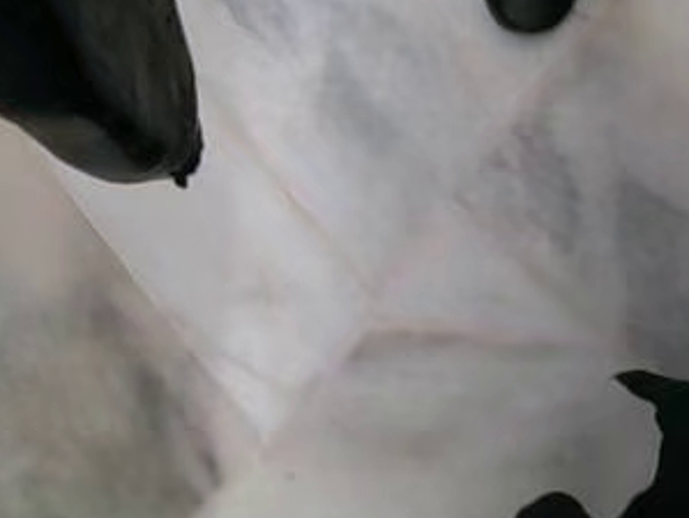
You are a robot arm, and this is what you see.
**Is the separation between the spot at column 38, row 265 and the camera under 52 in? Return JSON.**
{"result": true}

**Compute the depth of the spot at column 556, row 81 in camera coordinates. Report lengths in inches. Return JSON.**
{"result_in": 23.2}

**Between the spot at column 515, row 118 and the spot at column 226, row 410, how far is it, in inches? Return JSON.**
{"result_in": 10.9}

